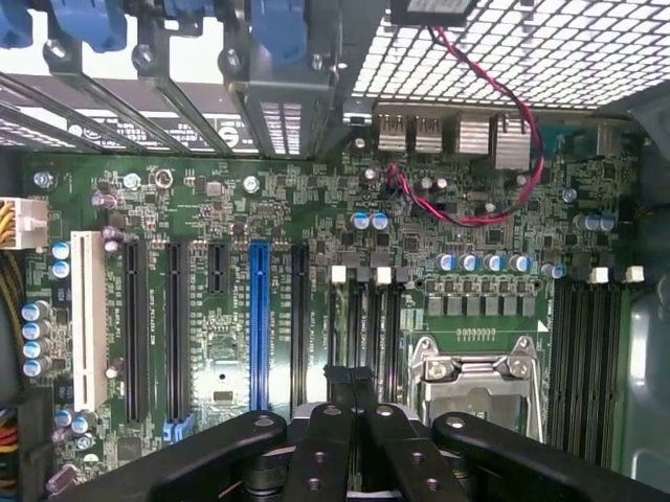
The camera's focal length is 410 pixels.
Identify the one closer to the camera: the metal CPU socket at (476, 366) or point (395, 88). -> point (395, 88)
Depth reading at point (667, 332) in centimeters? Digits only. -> 21.4
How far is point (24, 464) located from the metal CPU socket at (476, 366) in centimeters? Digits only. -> 22.3
